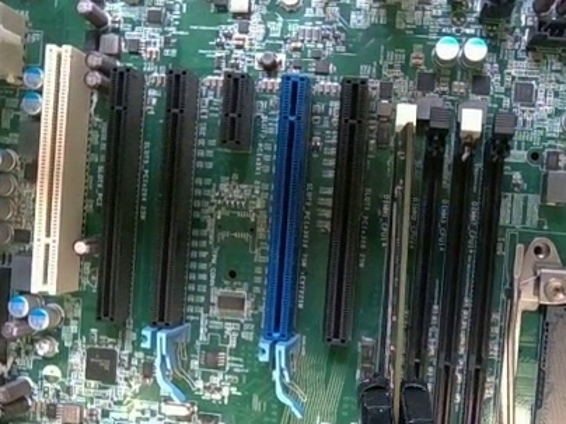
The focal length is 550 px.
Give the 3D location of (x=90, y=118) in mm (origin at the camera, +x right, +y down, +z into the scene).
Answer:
(-69, -34, 210)

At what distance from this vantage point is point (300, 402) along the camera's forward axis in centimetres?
19.4

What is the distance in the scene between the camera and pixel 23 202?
21.5 cm

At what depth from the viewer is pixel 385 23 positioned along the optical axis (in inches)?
7.60

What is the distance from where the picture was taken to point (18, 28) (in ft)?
0.697

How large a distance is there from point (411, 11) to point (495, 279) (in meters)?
0.097

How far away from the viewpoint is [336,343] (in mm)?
185

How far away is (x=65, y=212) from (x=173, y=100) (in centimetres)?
5.4

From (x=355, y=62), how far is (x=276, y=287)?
8.3cm

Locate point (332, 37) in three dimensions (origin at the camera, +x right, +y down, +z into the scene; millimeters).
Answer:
(18, -61, 196)

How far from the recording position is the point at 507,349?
177 mm

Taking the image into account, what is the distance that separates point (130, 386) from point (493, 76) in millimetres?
171

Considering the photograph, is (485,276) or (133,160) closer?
(485,276)

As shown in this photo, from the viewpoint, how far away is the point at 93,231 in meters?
0.209

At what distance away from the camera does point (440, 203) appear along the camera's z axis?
0.184 meters

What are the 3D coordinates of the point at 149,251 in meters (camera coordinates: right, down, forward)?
(-0.048, 0.014, 0.206)

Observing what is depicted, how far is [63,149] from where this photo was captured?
0.199 meters

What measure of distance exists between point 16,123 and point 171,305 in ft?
0.296

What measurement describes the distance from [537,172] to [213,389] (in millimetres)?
137

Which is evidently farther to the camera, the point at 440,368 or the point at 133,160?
the point at 133,160
